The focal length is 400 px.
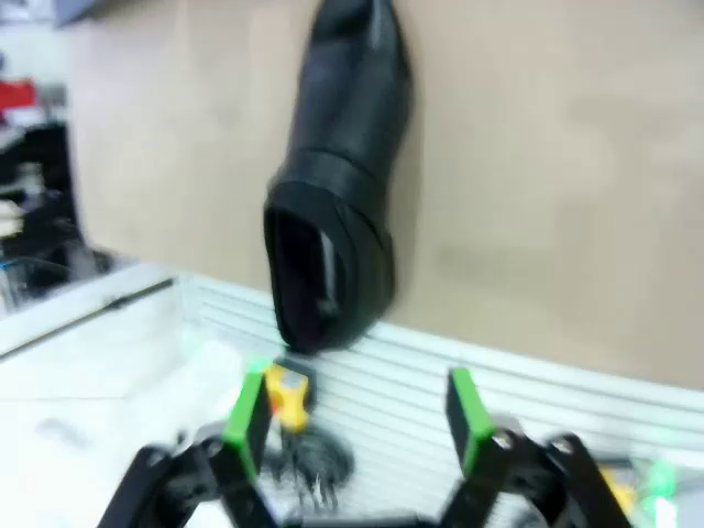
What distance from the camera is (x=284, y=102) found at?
30.7 centimetres

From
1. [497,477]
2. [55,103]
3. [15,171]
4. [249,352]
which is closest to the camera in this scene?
[497,477]

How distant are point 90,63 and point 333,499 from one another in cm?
83.2

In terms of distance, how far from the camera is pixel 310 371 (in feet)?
1.983

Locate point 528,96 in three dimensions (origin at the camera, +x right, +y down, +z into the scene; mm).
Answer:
(113, -112, 219)

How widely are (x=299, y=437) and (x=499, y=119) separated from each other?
0.590 m

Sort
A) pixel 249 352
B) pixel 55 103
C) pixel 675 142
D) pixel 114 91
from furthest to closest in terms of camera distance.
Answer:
pixel 55 103 → pixel 249 352 → pixel 114 91 → pixel 675 142

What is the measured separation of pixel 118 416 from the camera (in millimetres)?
501

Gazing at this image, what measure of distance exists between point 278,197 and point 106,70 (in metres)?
0.418

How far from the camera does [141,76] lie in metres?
0.384

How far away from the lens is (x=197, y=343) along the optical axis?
0.701 meters

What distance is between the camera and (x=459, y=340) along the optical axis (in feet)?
1.001

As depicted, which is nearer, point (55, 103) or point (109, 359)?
point (109, 359)

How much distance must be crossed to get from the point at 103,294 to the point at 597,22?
190.9cm

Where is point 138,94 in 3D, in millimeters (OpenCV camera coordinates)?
(-254, -212, 395)

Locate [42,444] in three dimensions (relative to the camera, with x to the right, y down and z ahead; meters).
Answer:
(-0.455, 0.254, 0.418)

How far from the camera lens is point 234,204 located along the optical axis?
1.219 feet

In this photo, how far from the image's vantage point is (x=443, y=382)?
49.0cm

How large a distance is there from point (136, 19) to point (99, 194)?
0.265m

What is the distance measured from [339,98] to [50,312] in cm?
171.2

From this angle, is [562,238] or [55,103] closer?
[562,238]

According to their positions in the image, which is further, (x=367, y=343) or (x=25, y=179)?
(x=25, y=179)

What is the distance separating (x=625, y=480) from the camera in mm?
355
